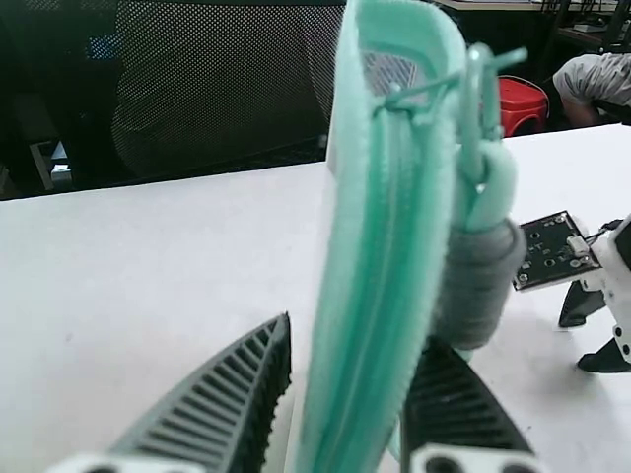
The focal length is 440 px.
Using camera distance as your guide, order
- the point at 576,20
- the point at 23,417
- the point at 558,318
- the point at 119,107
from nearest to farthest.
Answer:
the point at 23,417 < the point at 558,318 < the point at 119,107 < the point at 576,20

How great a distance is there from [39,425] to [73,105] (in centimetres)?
46.5

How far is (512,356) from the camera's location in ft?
0.99

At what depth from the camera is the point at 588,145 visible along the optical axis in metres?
0.59

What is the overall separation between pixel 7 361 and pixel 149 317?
87 mm

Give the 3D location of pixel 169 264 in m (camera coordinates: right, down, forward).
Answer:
(-0.120, 0.022, 0.362)

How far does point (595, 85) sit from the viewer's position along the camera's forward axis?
1.50 meters

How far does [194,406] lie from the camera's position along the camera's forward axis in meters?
0.10

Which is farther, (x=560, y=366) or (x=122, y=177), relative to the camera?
(x=122, y=177)

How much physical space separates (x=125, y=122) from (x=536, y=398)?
58.6 centimetres

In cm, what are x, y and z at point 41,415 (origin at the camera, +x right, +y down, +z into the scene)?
(-15.6, 10.1, 25.3)

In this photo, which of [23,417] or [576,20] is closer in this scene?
[23,417]

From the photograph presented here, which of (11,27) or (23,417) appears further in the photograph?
(11,27)

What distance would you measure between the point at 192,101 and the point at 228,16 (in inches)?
5.22

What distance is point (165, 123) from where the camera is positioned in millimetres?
628

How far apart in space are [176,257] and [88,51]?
309mm

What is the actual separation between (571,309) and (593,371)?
41 millimetres

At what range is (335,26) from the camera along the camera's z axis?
58.3 centimetres

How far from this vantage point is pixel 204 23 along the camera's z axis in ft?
1.67

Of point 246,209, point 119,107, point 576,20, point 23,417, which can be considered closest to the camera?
point 23,417

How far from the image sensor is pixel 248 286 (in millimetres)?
346

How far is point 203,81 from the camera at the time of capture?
1.901 ft

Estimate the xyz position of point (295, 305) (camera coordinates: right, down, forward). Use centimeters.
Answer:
(-1.6, 5.1, 33.1)
